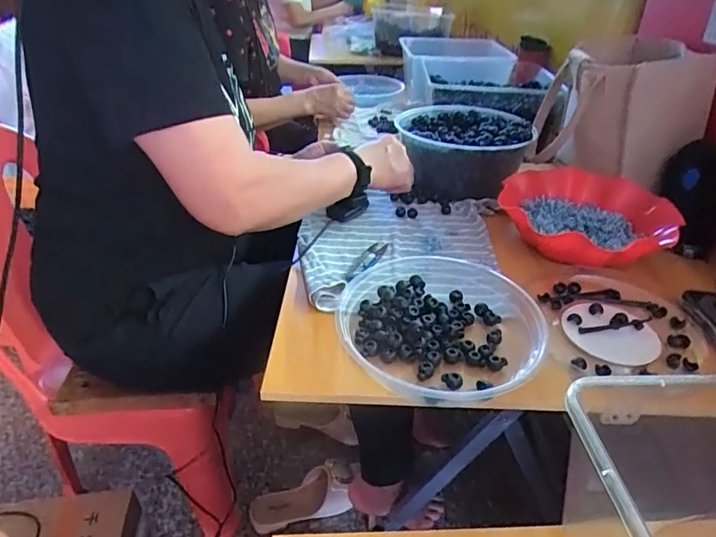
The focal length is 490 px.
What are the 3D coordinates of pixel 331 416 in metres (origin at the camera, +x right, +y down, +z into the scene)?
(-0.056, 0.317, 1.050)

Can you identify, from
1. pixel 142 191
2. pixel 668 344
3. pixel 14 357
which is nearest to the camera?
pixel 668 344

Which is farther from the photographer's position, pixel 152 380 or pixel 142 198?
pixel 152 380

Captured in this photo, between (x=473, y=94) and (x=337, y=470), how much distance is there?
1186 mm

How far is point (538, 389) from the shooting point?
1.475 feet

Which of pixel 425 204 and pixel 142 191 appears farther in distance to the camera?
pixel 425 204

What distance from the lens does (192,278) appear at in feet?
2.063

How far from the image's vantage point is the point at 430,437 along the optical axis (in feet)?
3.416

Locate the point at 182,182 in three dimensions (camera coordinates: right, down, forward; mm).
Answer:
(-213, -104, 594)

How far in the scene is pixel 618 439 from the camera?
42.2cm

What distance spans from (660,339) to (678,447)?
156mm

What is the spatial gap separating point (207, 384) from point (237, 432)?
1.380ft

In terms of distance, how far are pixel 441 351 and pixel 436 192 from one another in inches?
17.34

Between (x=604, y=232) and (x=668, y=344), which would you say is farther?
(x=604, y=232)

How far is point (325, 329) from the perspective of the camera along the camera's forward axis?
1.792 ft

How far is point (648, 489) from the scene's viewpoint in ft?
1.348

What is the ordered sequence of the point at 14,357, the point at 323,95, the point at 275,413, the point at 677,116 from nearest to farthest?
the point at 14,357 → the point at 677,116 → the point at 275,413 → the point at 323,95

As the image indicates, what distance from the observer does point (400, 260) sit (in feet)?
2.089

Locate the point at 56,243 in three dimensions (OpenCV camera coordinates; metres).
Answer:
(-0.464, -0.038, 0.755)

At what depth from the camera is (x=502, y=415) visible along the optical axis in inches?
28.08

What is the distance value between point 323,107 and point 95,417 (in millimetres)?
1241

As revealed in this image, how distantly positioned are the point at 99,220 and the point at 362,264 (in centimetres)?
37.3

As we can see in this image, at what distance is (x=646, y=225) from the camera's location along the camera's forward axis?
0.784 meters
